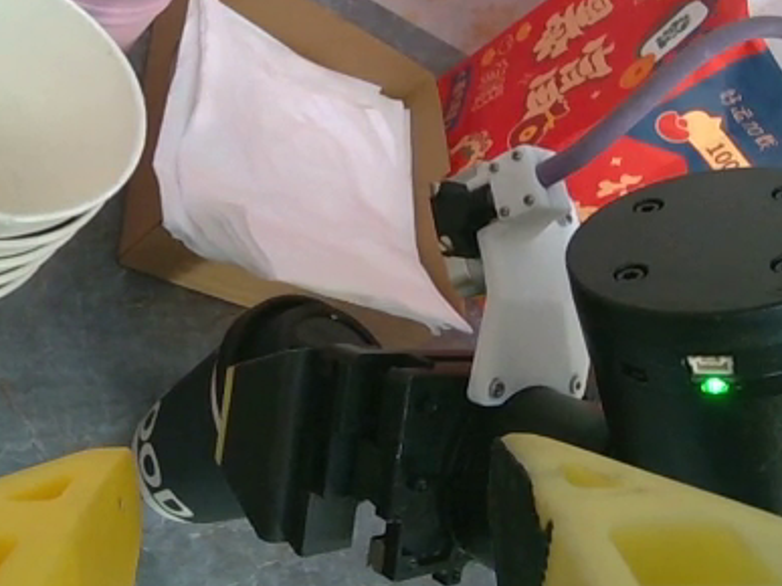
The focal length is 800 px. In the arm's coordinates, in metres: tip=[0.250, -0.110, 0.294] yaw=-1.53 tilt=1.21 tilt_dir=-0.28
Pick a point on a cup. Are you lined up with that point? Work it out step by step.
Cup: at (190, 437)
Spot straight below the gripper: left of the picture
Gap right in the picture ≈ 0.102 m
Gap up in the picture ≈ 0.084 m
Picture right, in the arm's axes = (cos(yaw), sin(yaw)) = (cos(-1.53), sin(-1.53)) = (0.041, -0.999)
Picture up, in the arm's axes = (-sin(yaw), cos(yaw)) = (0.999, 0.041)
Move = gap right × picture right + gap up × picture up = 0.102 × (0.041, -0.999) + 0.084 × (0.999, 0.041) = (0.088, -0.098) m
Target = tip + move = (0.250, -0.110) + (0.088, -0.098) = (0.338, -0.208) m
Length of the move = √(0.088² + (-0.098)²) = 0.132 m
Lined up (within 0.02 m)? 0.132 ≥ 0.02, so no
